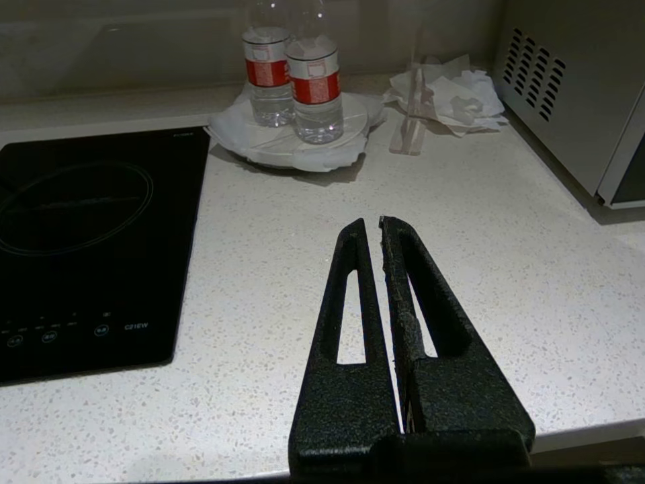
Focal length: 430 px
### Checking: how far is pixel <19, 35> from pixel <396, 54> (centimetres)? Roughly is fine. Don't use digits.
fifty-six centimetres

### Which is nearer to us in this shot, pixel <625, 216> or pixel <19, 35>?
pixel <625, 216>

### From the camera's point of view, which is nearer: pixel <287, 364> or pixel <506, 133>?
pixel <287, 364>

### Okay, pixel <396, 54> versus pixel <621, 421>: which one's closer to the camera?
pixel <621, 421>

